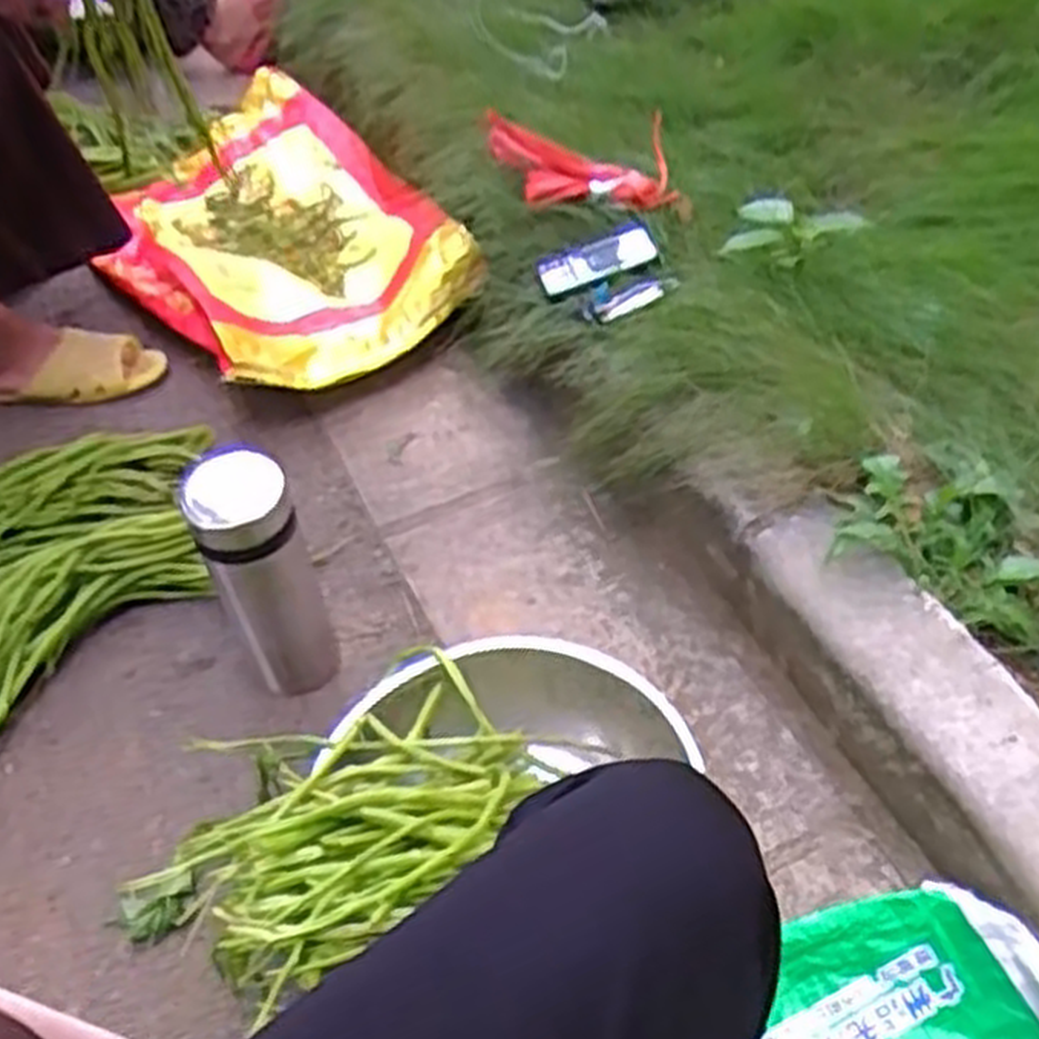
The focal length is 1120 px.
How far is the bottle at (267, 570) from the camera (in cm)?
96.9
